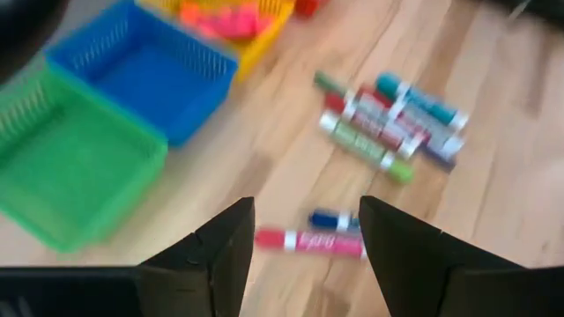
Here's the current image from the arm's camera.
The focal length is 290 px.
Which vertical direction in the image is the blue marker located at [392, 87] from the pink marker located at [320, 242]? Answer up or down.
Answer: Up
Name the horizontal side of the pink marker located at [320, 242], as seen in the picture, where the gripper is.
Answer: Left
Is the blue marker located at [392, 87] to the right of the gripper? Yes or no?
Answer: Yes
